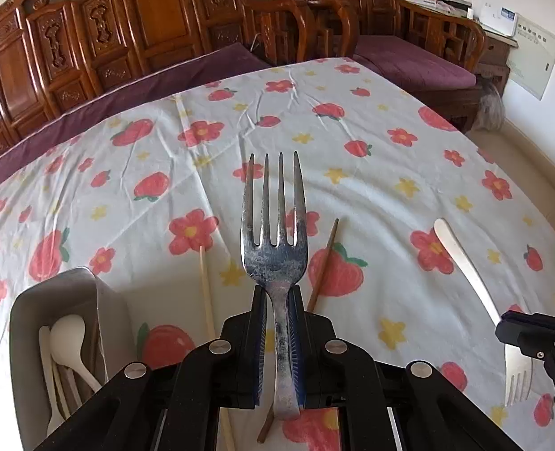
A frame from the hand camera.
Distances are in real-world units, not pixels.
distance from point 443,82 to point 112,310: 104.0 cm
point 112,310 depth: 18.4 cm
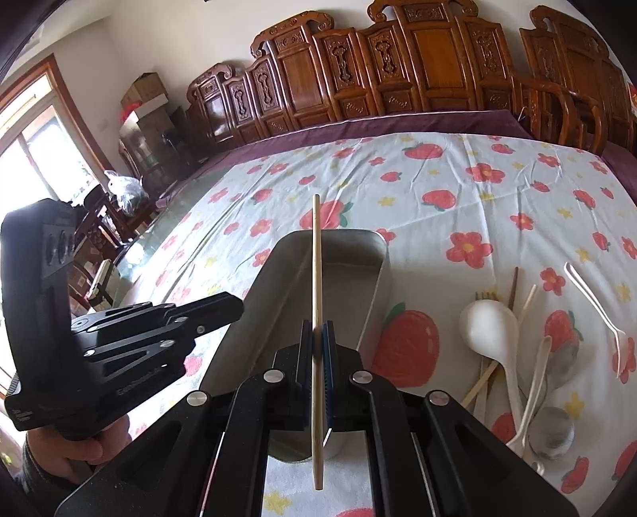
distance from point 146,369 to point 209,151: 194.9 cm
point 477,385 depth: 14.9 cm
